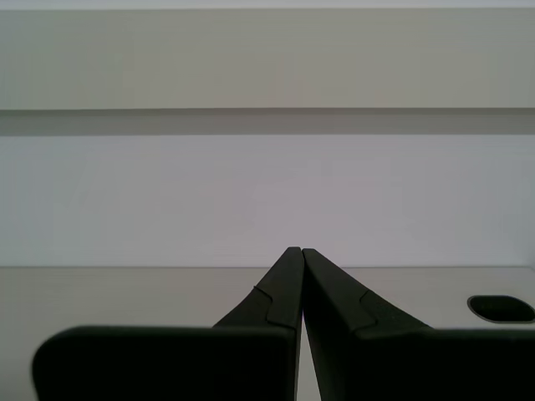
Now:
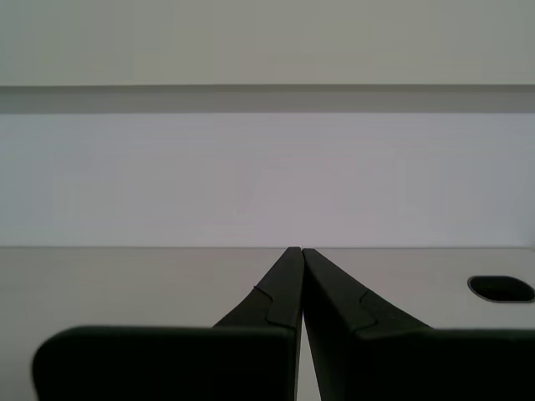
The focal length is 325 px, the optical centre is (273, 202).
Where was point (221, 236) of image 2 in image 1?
[222, 253]
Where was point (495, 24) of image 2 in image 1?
[497, 48]
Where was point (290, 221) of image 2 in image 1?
[291, 239]
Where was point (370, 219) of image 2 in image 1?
[371, 237]
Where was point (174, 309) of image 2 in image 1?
hidden
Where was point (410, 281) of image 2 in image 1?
[411, 300]
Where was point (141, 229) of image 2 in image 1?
[142, 246]
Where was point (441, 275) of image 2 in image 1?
[441, 294]
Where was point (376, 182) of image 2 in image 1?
[377, 201]
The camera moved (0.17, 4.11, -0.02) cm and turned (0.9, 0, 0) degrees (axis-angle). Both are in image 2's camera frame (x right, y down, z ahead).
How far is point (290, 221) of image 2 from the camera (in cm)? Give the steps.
Match in image 1: (291, 239)
Lens distortion: small
With the camera's turn undone = (291, 239) rotated by (-0.9, 0, 0) degrees = (291, 244)
Parallax in y = 244 − 221 = 23 px
Pixels from centre = 244 − 202 = 42 px
Depth = (focal length × move down − pixels from centre × move ahead) ÷ parallax = (325 × 4.11 − 42 × (-0.02)) ÷ 23 = (1335.75 − (-0.84)) ÷ 23 = 1336.59 ÷ 23 = 58.1 cm
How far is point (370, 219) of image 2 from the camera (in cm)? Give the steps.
Match in image 1: (371, 237)
Lens distortion: small
With the camera's turn undone = (371, 237) rotated by (-0.9, 0, 0) degrees = (371, 242)
Parallax in y = 242 − 219 = 23 px
Pixels from centre = 242 − 202 = 40 px
Depth = (focal length × move down − pixels from centre × move ahead) ÷ parallax = (325 × 4.11 − 40 × (-0.02)) ÷ 23 = (1335.75 − (-0.8)) ÷ 23 = 1336.55 ÷ 23 = 58.1 cm
